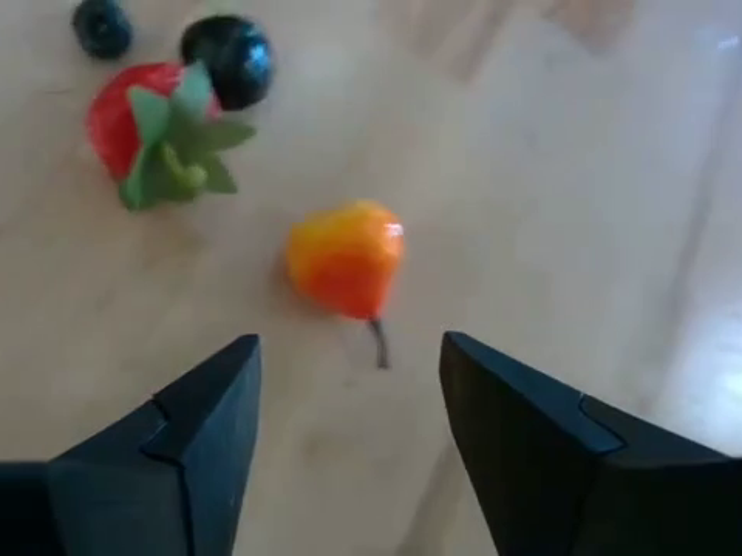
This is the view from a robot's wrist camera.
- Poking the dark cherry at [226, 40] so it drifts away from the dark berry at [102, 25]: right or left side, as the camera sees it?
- left
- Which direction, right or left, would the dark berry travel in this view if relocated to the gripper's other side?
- right
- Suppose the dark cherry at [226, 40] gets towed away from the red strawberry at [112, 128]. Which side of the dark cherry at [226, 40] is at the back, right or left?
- left
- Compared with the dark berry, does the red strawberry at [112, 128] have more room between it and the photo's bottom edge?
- no
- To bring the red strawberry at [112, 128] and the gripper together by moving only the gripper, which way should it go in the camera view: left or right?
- left
